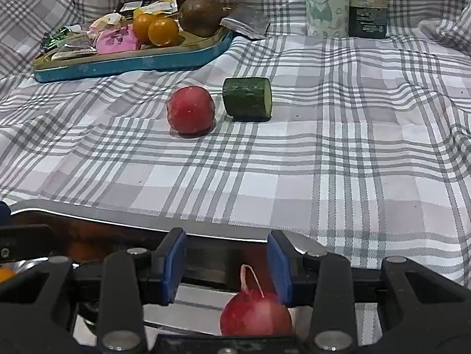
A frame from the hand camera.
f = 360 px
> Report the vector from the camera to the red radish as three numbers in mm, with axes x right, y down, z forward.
[12, 78, 159]
